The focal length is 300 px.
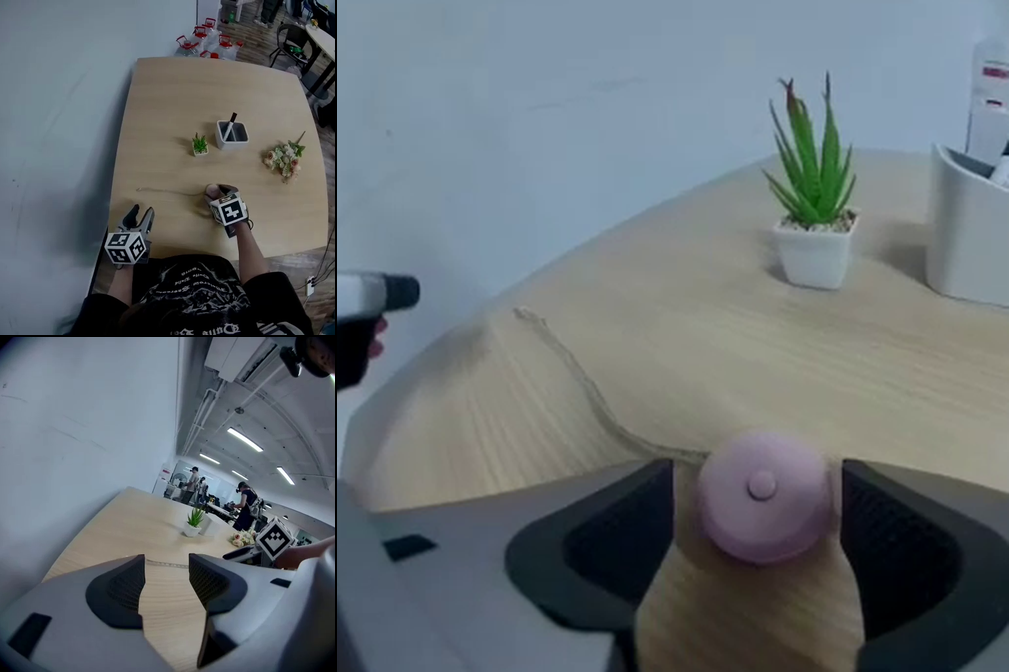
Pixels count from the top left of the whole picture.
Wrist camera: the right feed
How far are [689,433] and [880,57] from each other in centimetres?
134.8

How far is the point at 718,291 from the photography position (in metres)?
0.227

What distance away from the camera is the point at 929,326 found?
13.2 cm

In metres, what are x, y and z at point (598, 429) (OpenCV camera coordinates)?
(-0.041, 0.051, 0.165)

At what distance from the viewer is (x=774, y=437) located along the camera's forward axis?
4.06 inches

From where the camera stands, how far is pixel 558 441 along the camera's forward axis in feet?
0.552

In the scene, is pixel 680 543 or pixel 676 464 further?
pixel 676 464

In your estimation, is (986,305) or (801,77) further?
(801,77)

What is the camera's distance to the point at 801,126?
0.459ft

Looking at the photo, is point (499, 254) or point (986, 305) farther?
point (499, 254)

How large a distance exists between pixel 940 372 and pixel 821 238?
10.5cm

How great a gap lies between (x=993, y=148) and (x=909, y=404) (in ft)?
8.382

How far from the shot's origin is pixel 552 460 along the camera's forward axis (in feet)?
0.524

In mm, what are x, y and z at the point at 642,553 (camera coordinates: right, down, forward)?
(-12, 63, 79)

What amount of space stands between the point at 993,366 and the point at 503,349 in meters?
0.363

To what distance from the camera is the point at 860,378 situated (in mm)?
129

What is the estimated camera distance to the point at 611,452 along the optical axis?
0.151m

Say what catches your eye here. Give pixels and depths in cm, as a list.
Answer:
- round pink tape measure (762, 496): 9.4 cm
